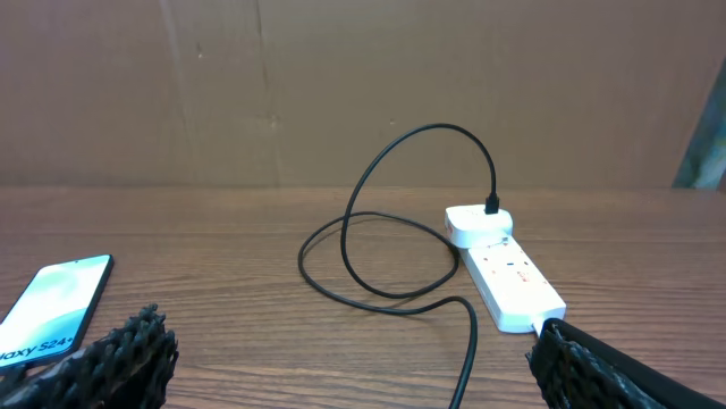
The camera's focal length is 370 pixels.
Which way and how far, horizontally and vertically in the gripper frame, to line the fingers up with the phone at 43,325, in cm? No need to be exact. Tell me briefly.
Shift 30 centimetres to the left and 18 centimetres down.
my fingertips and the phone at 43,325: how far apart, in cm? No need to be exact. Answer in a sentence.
The phone at 43,325 is located 39 centimetres from the end effector's fingertips.
